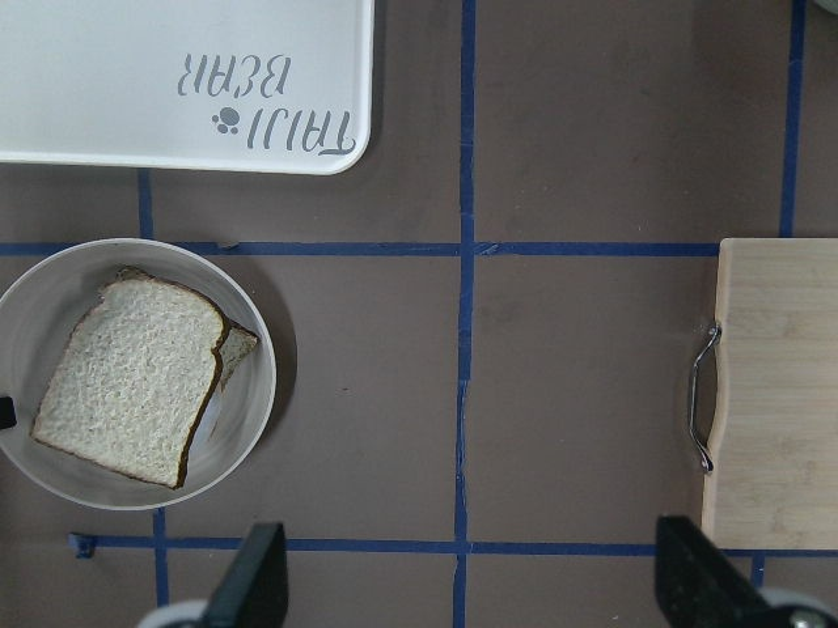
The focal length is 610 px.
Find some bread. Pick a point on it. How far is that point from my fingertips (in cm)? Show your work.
Where the fingertips would meet: pixel (467, 537), depth ~ 16.0 cm
Bread: pixel (147, 359), depth ~ 45.3 cm
Ahead = object depth - fingertip depth = 45.3 - 16.0 = 29.3 cm
Right of the fingertips ~ -22.0 cm
Down from the fingertips ~ -2.3 cm
Straight-line distance = sqrt(ahead**2 + right**2 + down**2) = sqrt(29.3**2 + (-22.0)**2 + (-2.3)**2) = 36.7 cm
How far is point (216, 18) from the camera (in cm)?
44.2
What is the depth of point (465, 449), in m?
0.48
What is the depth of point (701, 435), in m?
0.47
